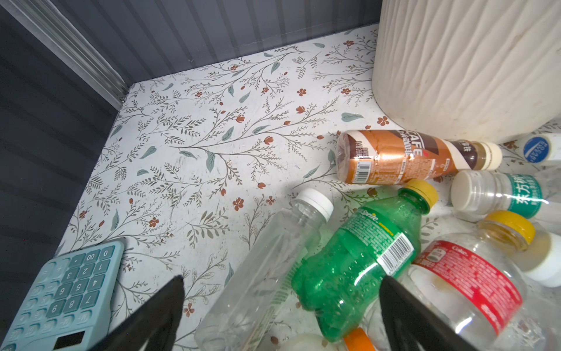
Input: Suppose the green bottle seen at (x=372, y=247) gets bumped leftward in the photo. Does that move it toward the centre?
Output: yes
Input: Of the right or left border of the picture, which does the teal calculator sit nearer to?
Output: left
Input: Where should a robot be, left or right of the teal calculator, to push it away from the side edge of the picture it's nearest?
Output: left
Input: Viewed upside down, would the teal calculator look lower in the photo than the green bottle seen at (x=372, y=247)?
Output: no
